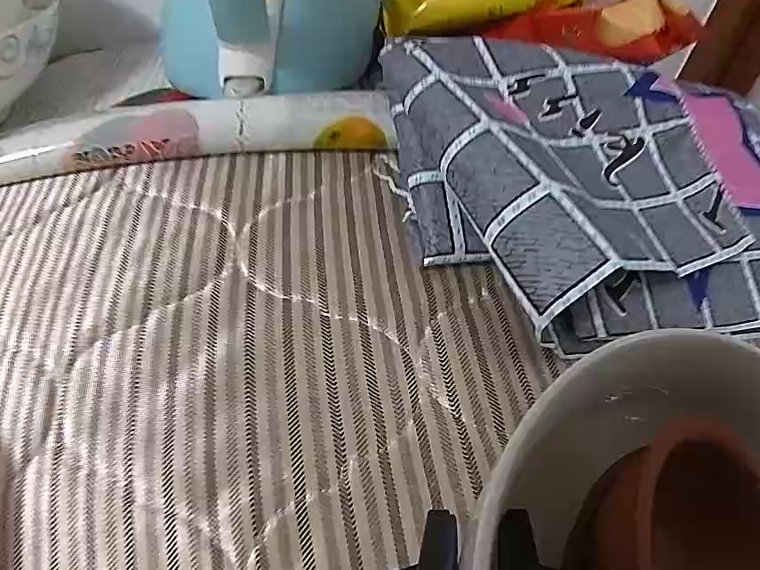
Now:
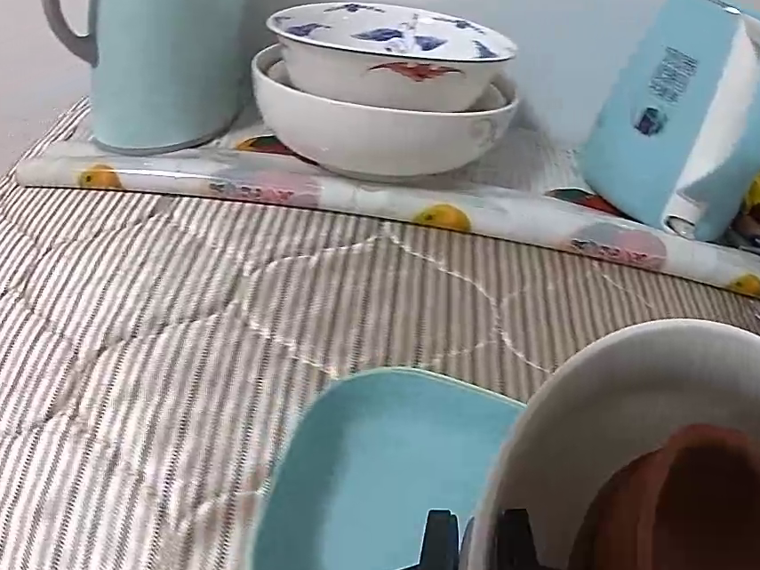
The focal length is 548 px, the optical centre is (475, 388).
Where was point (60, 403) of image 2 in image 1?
out of view
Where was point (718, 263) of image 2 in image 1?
[291, 116]
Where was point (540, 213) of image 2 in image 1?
[39, 138]
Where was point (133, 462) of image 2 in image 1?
out of view
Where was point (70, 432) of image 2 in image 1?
out of view
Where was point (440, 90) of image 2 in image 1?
out of view
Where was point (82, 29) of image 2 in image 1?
out of view
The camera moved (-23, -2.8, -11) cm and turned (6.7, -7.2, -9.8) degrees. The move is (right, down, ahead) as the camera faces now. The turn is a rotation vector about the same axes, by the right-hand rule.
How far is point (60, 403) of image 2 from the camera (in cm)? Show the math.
In image 1: out of view, so can't triangulate
Depth by eye: about 21.9 cm
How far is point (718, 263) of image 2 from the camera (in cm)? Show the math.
In image 1: (291, 116)
Lens distortion: too large to triangulate
Depth by eye: about 38.6 cm
